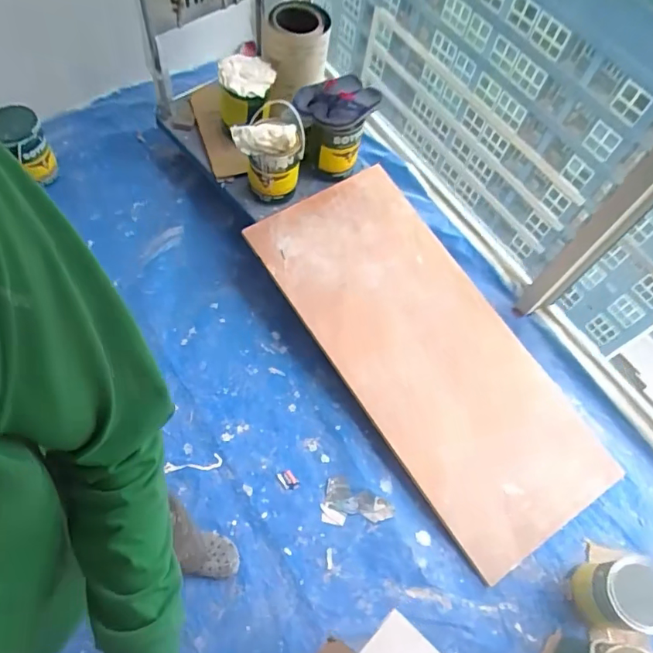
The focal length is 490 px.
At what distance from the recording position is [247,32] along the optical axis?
1996mm

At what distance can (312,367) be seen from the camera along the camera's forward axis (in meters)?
1.57

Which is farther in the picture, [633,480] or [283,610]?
[633,480]

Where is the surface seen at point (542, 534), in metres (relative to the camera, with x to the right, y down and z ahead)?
(0.600, 0.582, 1.384)

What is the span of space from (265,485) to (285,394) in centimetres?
28.9

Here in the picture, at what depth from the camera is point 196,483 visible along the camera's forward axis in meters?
1.37

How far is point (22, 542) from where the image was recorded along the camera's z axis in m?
0.28

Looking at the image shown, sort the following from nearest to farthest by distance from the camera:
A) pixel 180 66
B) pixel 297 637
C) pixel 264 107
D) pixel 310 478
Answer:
pixel 297 637 < pixel 310 478 < pixel 264 107 < pixel 180 66

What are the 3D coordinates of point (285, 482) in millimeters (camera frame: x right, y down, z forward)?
(-119, 453, 1393)

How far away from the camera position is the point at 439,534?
4.518ft

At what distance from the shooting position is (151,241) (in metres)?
1.74

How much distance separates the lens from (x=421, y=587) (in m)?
1.30

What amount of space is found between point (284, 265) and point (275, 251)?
0.05 m

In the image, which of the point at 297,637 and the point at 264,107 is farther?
the point at 264,107

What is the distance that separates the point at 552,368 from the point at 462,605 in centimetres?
82.2

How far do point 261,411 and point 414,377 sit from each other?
47.2 centimetres

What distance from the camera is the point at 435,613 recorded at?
4.175 feet

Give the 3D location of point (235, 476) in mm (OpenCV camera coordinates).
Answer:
(-266, 441, 1394)

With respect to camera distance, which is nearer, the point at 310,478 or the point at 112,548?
the point at 112,548

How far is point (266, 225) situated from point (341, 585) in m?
1.08

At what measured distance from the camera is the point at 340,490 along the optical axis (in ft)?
4.60

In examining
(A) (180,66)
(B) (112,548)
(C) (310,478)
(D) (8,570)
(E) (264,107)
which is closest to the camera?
(D) (8,570)

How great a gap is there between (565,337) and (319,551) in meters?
1.07
